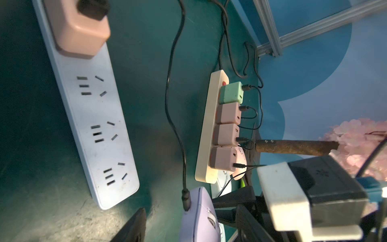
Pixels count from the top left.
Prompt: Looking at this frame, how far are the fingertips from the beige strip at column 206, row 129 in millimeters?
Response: 206 mm

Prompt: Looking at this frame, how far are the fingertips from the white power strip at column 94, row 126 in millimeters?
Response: 110 mm

